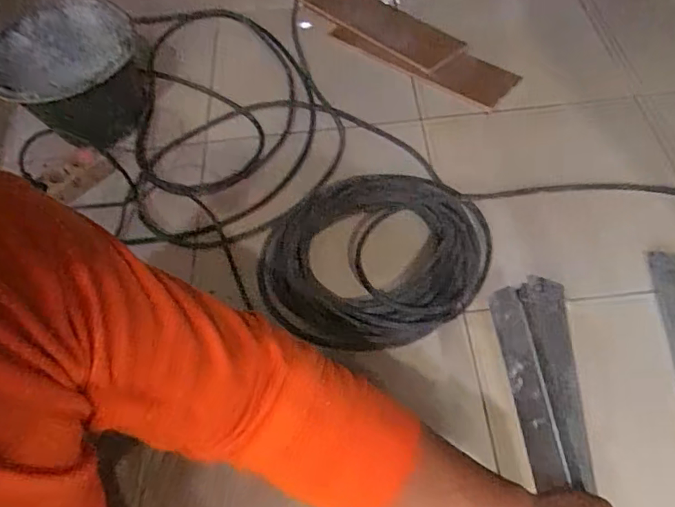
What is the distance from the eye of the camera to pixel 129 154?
924 mm

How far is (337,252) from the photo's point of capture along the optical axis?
790mm

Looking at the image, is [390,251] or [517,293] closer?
[517,293]

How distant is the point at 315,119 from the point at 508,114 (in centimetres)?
34.7

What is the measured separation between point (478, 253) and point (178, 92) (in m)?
0.659

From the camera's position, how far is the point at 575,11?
3.748 feet

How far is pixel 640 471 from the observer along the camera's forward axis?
58.9 centimetres

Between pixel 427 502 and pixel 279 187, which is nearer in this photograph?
pixel 427 502

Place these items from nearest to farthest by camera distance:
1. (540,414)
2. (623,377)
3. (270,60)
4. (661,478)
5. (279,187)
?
(540,414)
(661,478)
(623,377)
(279,187)
(270,60)

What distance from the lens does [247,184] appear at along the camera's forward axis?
2.896 feet

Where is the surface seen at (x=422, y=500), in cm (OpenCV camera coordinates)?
(6.2, 18.0, 37.7)

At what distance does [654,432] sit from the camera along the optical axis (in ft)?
1.966

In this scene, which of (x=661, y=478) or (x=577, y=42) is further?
(x=577, y=42)

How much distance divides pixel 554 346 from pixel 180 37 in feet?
2.996

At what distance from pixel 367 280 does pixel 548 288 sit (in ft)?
0.825

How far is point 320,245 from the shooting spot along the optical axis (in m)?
0.803

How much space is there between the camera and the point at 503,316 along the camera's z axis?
1.629 feet

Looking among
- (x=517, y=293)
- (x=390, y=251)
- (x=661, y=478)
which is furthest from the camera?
(x=390, y=251)

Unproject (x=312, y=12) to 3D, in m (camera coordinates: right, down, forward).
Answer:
(-0.049, -0.493, 1.069)

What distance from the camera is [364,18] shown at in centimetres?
102.5

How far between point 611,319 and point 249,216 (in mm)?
564

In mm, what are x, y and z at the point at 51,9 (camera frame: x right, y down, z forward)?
(-478, -409, 901)

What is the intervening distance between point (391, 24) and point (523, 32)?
408 millimetres
